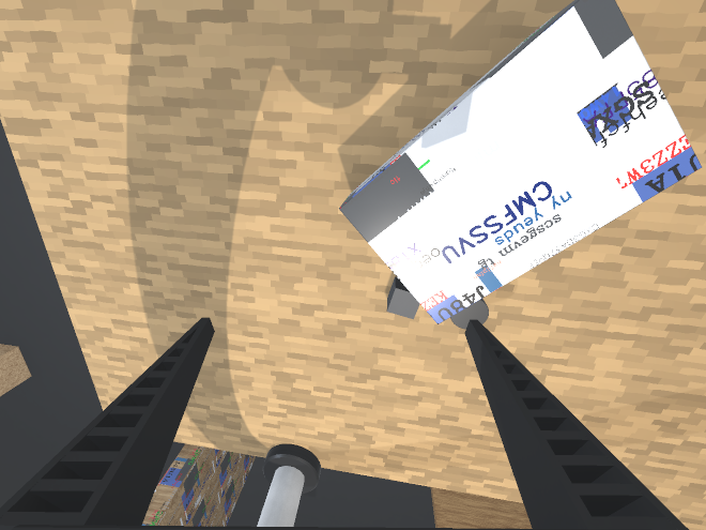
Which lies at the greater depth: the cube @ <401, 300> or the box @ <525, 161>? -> It would be the cube.
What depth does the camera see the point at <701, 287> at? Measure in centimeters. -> The point at <701, 287> sits about 30.5 centimeters away.
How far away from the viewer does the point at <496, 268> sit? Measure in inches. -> Estimated at 9.1 inches.
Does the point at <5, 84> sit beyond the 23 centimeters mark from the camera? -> yep
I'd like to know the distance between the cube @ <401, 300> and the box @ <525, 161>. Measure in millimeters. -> Best guess: 165 millimeters.
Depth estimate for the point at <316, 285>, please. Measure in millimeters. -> The camera is 349 millimeters from the point at <316, 285>.
